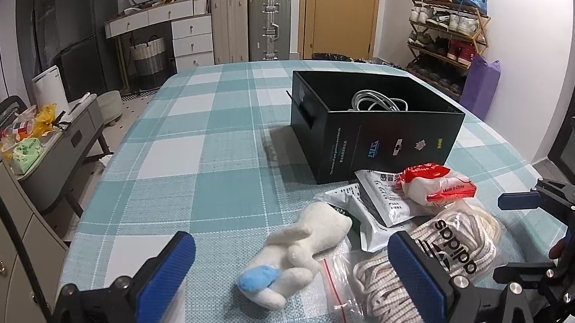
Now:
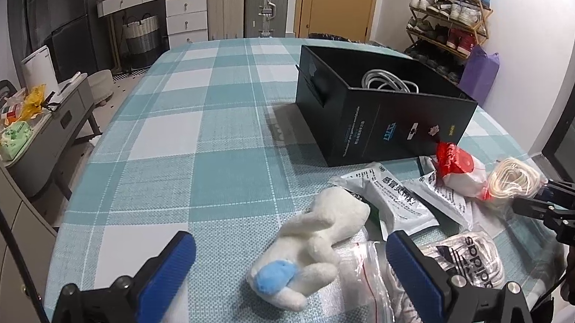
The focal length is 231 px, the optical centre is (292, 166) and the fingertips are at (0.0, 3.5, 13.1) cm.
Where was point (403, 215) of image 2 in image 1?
[383, 226]
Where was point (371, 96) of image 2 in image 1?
[352, 117]
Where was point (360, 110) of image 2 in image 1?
[342, 131]
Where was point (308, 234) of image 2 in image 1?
[289, 242]
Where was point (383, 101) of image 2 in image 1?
[364, 121]
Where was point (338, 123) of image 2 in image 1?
[322, 144]
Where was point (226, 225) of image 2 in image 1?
[222, 236]
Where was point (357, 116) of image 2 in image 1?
[339, 136]
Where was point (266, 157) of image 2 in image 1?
[261, 177]
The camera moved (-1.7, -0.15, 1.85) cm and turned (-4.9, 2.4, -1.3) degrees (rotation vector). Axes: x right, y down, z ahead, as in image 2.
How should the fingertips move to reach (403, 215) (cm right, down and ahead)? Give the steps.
Match in image 1: (383, 226)
Lens distortion: too large to triangulate
Estimated depth ≈ 14.5 cm
Right of the camera ≈ 7.7 cm
Down from the camera ≈ 3.4 cm
From the fingertips = (right, down, depth) - fingertips = (7.7, 3.4, 14.5) - (0.0, 3.5, 13.1) = (7.7, -0.1, 1.4) cm
Between the fingers? no
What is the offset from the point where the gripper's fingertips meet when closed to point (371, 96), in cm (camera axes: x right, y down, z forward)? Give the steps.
Match in image 1: (352, 117)
Lens distortion: too large to triangulate
Estimated depth ≈ 15.4 cm
Right of the camera ≈ 5.7 cm
Down from the camera ≈ -5.0 cm
From the fingertips = (right, down, depth) - fingertips = (5.7, -5.0, 15.4) - (0.0, 3.5, 13.1) = (5.7, -8.5, 2.3) cm
Between the fingers? no
